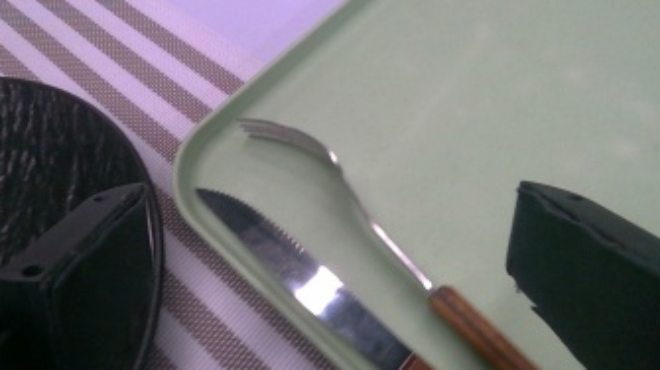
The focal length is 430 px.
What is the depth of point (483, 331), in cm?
14.0
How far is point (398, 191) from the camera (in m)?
0.182
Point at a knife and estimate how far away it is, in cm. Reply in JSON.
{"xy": [308, 278], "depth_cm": 16.3}
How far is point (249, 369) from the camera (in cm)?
15.6
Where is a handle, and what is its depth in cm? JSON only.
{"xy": [450, 304], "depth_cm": 14.5}
